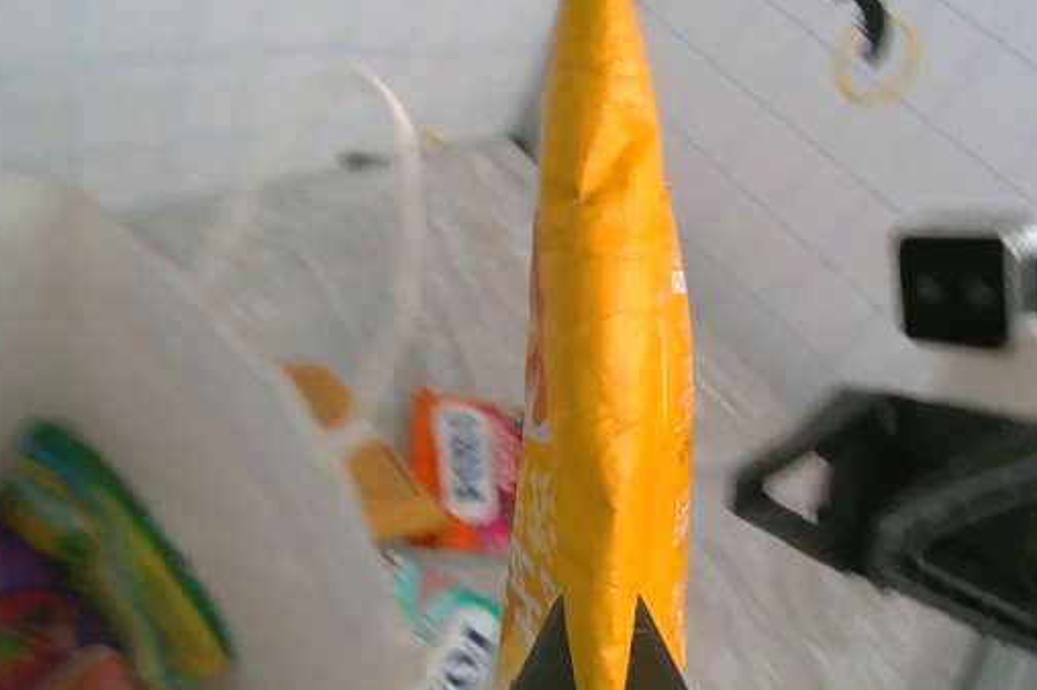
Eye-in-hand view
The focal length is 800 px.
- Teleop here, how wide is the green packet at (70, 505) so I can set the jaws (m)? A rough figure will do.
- 0.04 m
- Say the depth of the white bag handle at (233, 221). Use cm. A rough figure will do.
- 66 cm
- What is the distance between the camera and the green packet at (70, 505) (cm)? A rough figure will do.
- 34 cm
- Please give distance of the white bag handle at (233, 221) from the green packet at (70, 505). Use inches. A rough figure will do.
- 15 in
